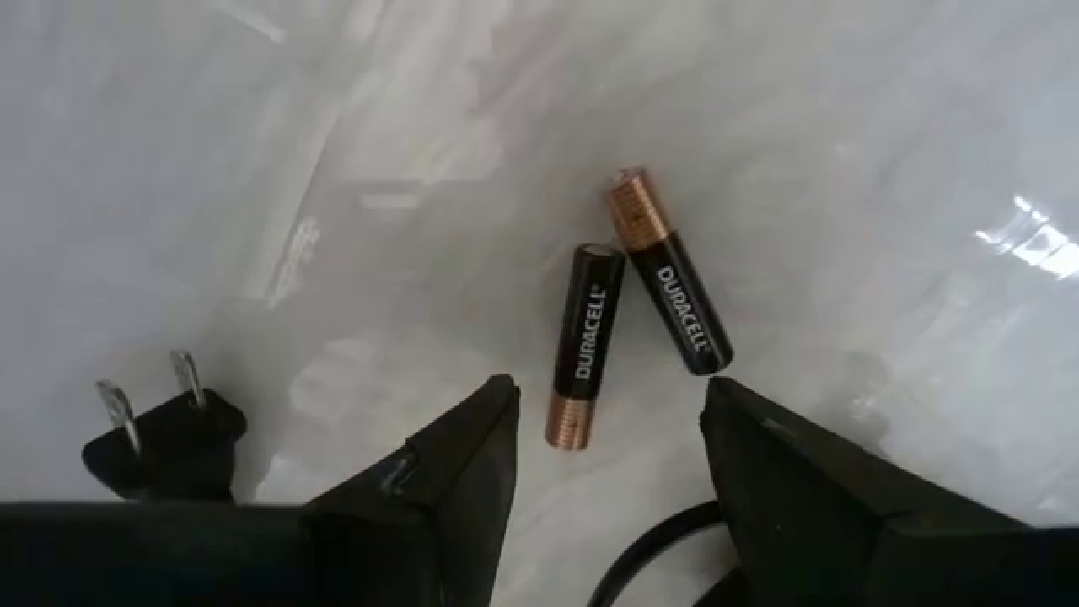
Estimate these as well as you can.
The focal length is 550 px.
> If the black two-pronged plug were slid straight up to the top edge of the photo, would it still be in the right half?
no
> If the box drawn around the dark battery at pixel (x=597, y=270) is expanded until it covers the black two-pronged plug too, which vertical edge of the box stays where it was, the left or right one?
right
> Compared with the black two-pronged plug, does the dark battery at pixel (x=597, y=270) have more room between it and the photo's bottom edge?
yes
